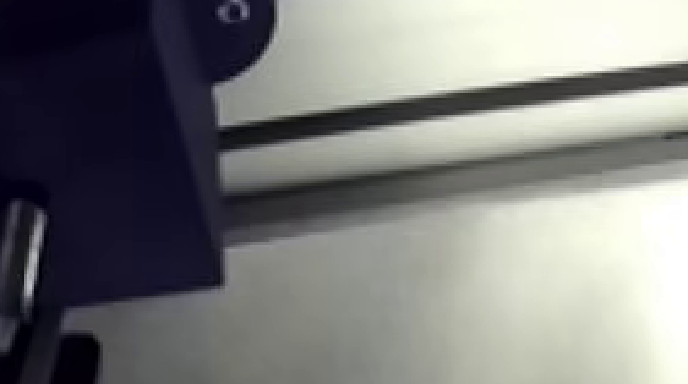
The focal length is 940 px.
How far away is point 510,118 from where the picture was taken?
288 millimetres

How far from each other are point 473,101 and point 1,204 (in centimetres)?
14.9

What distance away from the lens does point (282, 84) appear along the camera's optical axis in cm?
26.9

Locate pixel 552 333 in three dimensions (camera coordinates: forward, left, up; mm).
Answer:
(345, -79, -52)

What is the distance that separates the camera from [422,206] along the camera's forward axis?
0.969 feet

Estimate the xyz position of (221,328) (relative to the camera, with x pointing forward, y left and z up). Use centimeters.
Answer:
(32.3, 4.2, -4.8)

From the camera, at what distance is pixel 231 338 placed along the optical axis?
0.328m

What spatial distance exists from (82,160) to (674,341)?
25.9 cm

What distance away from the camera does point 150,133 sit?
0.187 m

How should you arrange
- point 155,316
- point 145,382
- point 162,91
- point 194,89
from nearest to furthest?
point 162,91
point 194,89
point 155,316
point 145,382

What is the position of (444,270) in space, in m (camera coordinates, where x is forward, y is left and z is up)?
(0.315, -0.034, -0.026)

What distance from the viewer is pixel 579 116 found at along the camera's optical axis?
29.0cm

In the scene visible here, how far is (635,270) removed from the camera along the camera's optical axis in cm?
32.6

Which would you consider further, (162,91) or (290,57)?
(290,57)

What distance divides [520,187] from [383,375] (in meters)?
0.099

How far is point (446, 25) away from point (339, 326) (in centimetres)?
12.0

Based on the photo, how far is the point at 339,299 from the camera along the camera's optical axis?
1.048 feet

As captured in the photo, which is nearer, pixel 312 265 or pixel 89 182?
pixel 89 182

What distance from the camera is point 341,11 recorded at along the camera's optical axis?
0.255m

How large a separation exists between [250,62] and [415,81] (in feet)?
0.173

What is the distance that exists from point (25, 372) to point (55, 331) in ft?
0.049

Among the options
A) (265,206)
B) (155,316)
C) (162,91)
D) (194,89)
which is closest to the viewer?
(162,91)

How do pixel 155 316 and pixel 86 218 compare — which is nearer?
pixel 86 218
